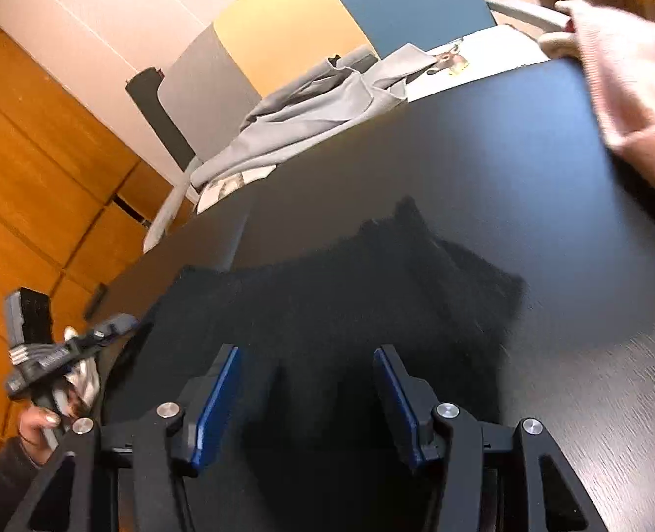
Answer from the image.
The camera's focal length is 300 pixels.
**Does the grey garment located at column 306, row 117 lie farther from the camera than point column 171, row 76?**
No

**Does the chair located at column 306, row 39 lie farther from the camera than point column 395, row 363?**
Yes

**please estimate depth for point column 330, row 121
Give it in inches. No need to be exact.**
24 in

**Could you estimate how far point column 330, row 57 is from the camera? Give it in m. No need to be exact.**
0.63 m

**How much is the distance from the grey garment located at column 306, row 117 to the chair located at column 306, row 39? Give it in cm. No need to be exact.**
28 cm

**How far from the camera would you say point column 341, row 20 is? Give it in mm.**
618 mm

